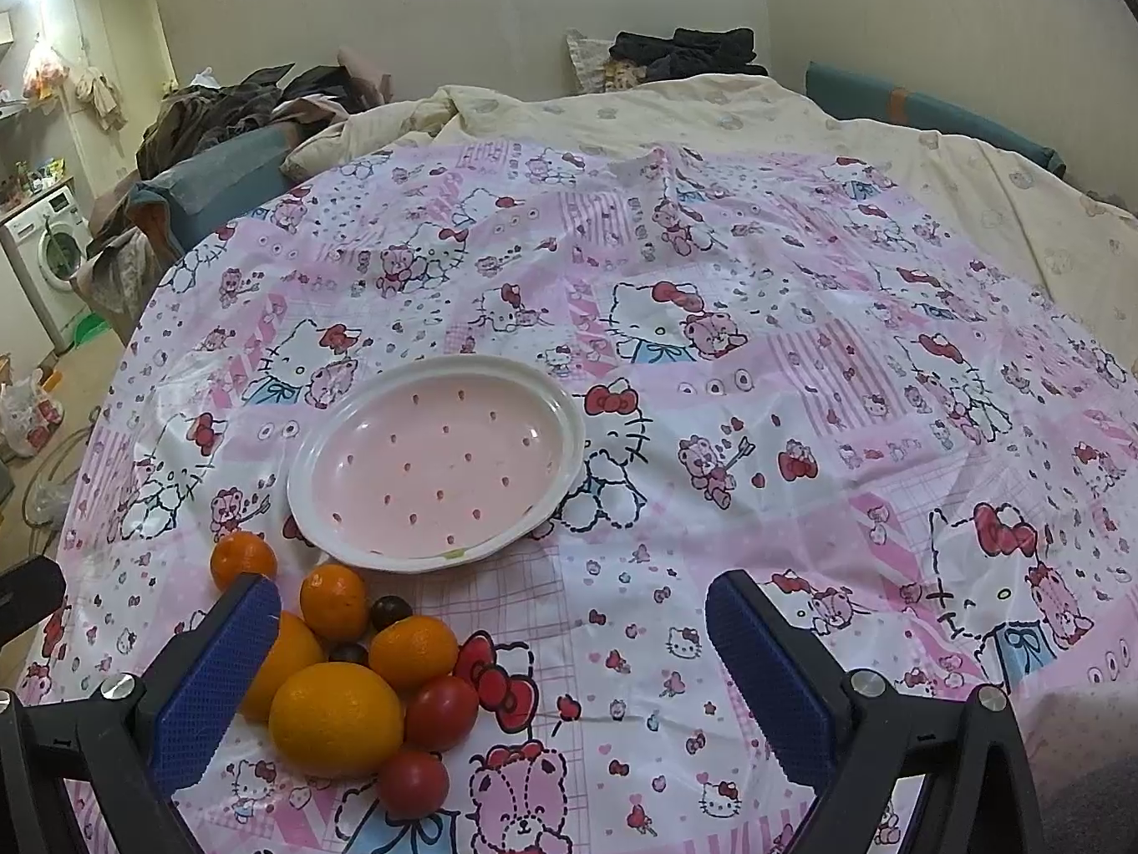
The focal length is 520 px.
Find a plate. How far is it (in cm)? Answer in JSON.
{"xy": [442, 460], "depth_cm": 36.1}
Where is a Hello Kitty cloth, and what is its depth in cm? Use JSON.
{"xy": [828, 400], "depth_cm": 31.3}
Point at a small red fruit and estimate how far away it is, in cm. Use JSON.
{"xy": [410, 785], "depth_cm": 17.6}
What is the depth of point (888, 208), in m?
0.54
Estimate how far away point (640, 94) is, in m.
1.13
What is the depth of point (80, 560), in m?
0.33
